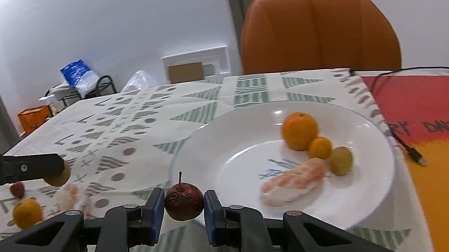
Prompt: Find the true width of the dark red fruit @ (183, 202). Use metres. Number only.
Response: 0.019

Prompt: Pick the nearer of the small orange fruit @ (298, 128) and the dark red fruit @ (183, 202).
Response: dark red fruit

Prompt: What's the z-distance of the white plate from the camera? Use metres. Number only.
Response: 0.291

